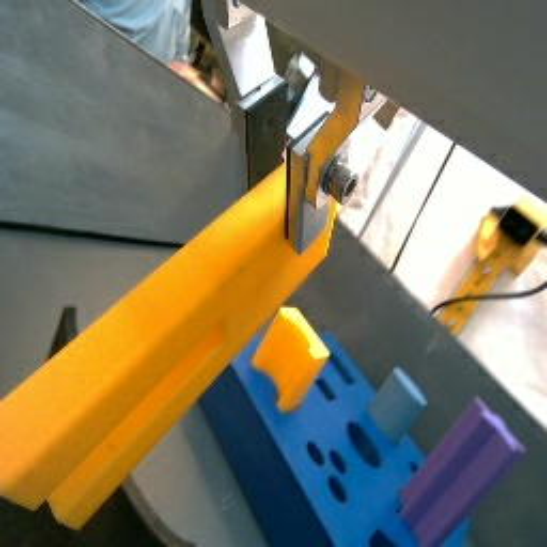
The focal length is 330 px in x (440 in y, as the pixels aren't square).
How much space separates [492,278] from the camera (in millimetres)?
502

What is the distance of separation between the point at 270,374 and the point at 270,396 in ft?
0.071

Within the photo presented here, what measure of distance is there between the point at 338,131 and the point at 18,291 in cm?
28.4

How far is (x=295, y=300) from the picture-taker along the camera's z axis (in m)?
0.576

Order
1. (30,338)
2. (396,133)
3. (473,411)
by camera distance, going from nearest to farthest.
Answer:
1. (30,338)
2. (473,411)
3. (396,133)

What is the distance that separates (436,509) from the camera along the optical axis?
277mm

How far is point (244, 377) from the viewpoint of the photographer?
29.0 centimetres

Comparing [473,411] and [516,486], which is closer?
[473,411]

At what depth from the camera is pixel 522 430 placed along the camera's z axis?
0.431 m

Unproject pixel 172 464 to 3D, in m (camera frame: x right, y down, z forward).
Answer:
(-0.073, 0.110, 0.254)

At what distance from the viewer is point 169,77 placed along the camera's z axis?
1.661 ft

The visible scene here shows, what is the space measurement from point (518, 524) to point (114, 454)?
51.4cm

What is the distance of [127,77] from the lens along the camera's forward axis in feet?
1.434

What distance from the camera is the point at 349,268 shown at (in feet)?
1.809

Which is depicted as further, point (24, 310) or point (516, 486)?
point (516, 486)

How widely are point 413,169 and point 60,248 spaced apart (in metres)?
0.569

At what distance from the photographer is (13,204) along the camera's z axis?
309 mm

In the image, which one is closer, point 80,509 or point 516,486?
point 80,509

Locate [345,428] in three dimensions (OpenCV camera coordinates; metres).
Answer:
(0.078, 0.117, 0.334)

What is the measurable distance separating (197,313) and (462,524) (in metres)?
0.372

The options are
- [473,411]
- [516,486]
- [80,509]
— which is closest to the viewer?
[80,509]

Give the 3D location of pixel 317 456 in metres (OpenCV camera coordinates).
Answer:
(0.043, 0.119, 0.287)

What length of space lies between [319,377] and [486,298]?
295mm
